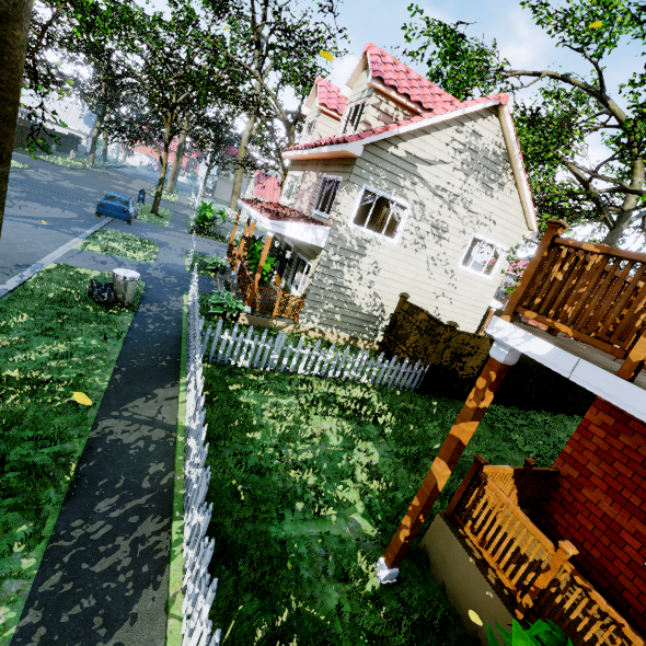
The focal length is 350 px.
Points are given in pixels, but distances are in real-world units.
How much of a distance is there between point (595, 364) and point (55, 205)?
77.7ft

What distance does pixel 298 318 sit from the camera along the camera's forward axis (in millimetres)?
12337

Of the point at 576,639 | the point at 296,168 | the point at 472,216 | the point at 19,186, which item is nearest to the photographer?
the point at 576,639

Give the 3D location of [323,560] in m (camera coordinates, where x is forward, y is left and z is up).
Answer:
(4.70, -0.01, -3.17)

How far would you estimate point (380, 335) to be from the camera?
1366cm

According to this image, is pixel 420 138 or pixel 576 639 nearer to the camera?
pixel 576 639

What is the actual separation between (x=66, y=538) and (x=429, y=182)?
12.5 meters

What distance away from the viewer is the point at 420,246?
41.7 feet

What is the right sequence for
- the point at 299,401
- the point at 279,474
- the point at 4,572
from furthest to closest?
the point at 299,401 → the point at 279,474 → the point at 4,572

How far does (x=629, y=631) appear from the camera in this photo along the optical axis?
314cm

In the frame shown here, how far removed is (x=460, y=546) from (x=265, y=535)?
104 inches

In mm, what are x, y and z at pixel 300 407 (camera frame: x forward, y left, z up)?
(8013, 505, -1931)

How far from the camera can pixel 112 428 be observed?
567cm

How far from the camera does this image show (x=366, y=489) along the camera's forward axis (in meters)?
6.22

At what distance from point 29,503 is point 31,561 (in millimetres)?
779

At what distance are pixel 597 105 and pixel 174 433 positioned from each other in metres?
40.4

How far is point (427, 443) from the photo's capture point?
8353 millimetres

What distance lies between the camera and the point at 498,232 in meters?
13.6

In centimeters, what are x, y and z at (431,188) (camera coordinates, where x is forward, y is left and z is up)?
(1194, -374, 460)

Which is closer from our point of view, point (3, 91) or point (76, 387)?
point (3, 91)

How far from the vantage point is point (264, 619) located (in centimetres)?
370

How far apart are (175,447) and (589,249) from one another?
20.1 feet

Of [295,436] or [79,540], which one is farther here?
[295,436]
